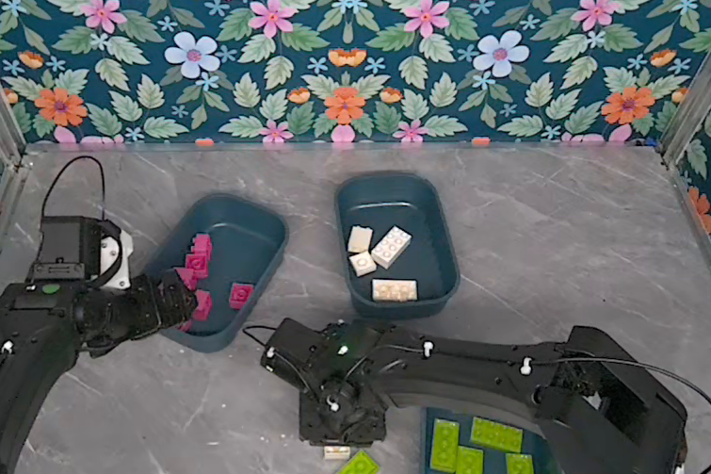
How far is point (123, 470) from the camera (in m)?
0.875
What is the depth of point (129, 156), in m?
1.213
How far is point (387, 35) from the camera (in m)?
1.090
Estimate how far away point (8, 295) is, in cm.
62.5
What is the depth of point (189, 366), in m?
0.966
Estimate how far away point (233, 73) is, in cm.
114.0
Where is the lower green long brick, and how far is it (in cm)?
(361, 467), 87.0 cm
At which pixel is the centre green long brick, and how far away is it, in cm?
(446, 444), 88.4 cm
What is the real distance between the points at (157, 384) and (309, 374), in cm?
32.8
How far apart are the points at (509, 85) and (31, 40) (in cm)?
78.1
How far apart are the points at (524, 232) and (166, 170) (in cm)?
60.6
